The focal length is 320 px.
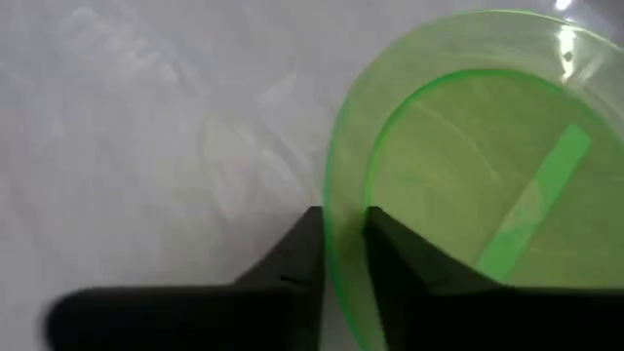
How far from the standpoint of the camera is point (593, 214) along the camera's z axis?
11.9 cm

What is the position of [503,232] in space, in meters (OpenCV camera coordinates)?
(0.069, 0.021, 0.113)

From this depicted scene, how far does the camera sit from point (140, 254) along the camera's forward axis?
96 millimetres

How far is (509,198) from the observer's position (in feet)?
0.380

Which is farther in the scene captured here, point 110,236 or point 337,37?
point 337,37

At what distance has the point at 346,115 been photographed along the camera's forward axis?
0.113m

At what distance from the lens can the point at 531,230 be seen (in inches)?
4.51

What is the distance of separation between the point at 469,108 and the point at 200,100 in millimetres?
100

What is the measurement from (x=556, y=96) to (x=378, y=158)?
0.271 feet

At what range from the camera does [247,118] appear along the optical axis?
110mm

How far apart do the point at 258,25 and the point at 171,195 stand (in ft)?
0.229

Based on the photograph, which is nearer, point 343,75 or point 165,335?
point 165,335

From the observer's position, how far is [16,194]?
95 millimetres

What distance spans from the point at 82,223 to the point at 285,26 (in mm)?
97

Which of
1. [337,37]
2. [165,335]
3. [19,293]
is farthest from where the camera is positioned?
[337,37]

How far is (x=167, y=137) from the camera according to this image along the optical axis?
10.5 centimetres

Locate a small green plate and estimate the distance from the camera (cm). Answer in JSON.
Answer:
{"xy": [468, 195], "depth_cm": 11.4}

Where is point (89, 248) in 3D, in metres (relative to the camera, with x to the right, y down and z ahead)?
(-0.067, 0.022, 0.095)
